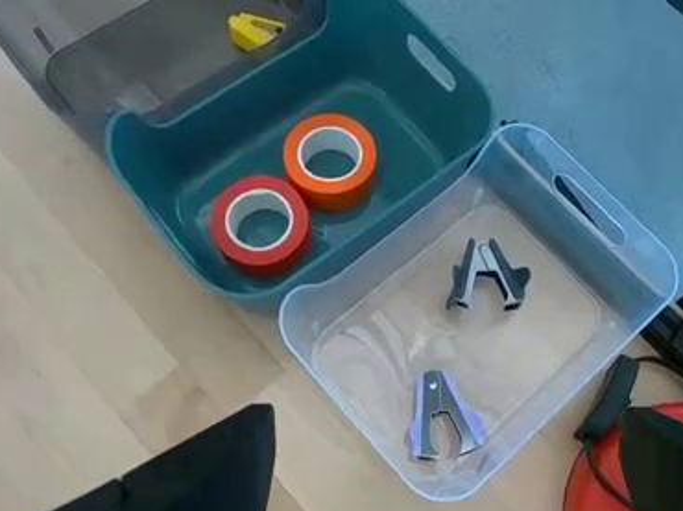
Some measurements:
- For a robot that picked up the orange tape roll at <323, 131>, which way would it carry it to reach the purple staple remover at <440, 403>, left or right in the frame?
- Right.
- What should the robot do to move the teal bin at <370, 71> to where the red tape roll at <263, 192> is? Give the distances along the camera's left/right, up/down and forward/back. Give it in inches.
- 2.6 in to the left; 3.8 in down; 1.6 in back.
- Should the gripper move down or up in the image if it needs to close in on the orange tape roll at <323, 131>?
- Up.
- To drag the teal bin at <370, 71> across to the purple staple remover, does it go up or down in the image?
- Down.
- Determine whether a 15 in forward translation of the gripper leaves the fingertips short of the point level with the purple staple remover.
- No.
